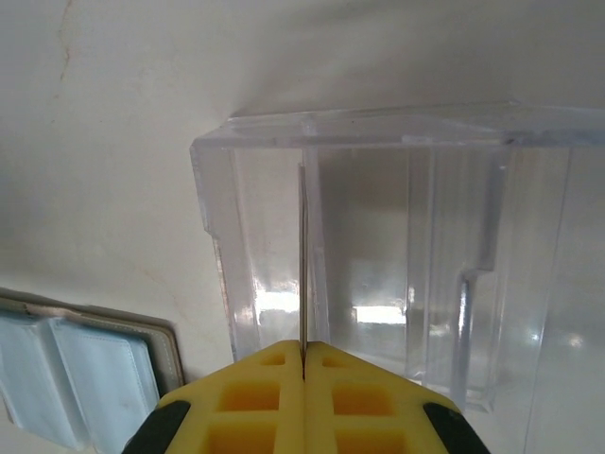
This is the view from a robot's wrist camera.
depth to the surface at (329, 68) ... 4.6 in
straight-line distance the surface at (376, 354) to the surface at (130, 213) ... 4.8 in
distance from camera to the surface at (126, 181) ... 6.4 in
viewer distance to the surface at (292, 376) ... 2.8 in
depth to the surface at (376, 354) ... 5.8 in
